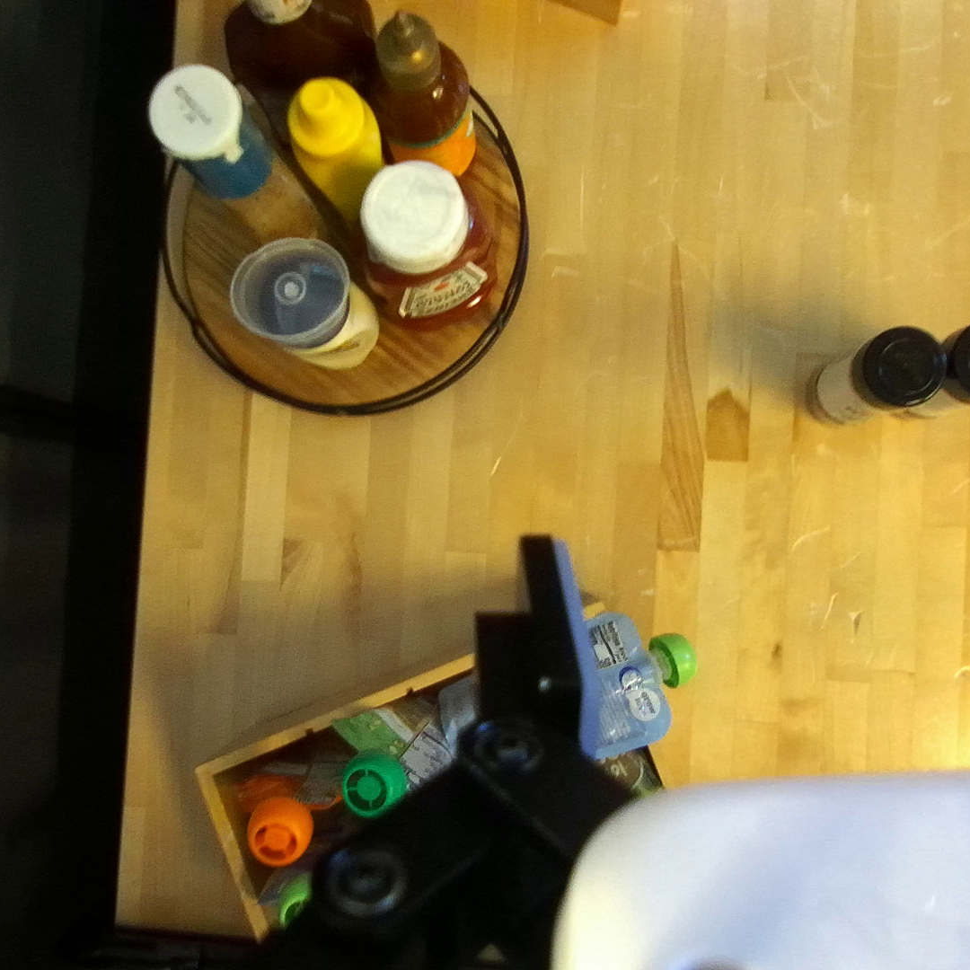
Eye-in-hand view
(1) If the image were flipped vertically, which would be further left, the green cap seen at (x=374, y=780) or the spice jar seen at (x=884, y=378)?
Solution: the green cap
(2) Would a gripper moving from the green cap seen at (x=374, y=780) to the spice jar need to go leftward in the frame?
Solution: no
